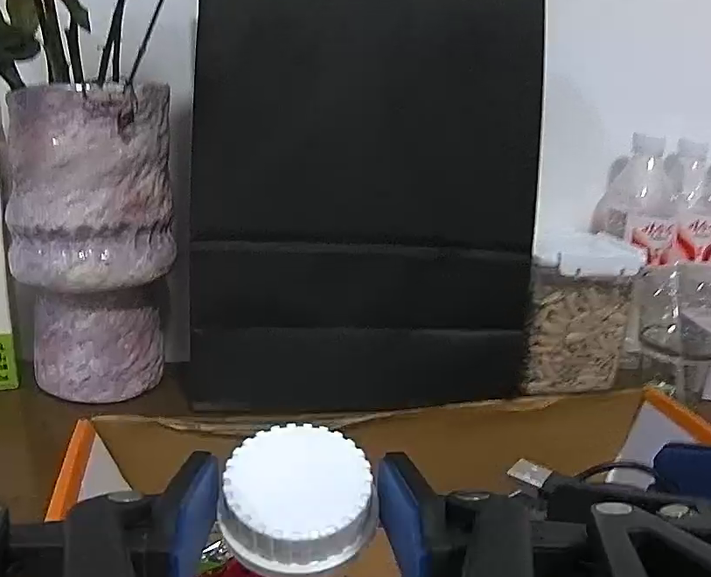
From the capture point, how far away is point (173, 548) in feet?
0.33

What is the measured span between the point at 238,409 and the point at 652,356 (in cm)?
35.0

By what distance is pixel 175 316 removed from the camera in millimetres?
524

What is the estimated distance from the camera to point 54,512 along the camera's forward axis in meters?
0.22

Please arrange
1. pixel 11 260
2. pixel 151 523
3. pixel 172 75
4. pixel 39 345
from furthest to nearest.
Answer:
pixel 172 75
pixel 39 345
pixel 11 260
pixel 151 523

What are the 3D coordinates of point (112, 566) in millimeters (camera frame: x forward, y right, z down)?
(76, -31, 37)

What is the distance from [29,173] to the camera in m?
0.41

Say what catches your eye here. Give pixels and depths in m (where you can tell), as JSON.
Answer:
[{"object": "black paper bag", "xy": [361, 184], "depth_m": 0.465}, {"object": "white ridged bottle cap", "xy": [297, 495], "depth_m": 0.141}, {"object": "open cardboard box", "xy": [378, 435]}]

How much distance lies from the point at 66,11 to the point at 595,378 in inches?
20.22

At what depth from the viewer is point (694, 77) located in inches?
23.39

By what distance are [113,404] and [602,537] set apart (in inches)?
17.86

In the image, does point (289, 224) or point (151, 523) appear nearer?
point (151, 523)

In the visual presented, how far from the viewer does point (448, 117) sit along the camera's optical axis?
458 millimetres

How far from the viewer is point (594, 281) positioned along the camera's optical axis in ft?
1.69

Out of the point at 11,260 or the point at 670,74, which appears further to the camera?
the point at 670,74

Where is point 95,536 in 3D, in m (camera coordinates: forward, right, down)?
(0.084, -0.037, 0.036)

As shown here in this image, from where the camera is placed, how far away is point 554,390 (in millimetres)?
540

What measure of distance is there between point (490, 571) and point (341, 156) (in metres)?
0.40
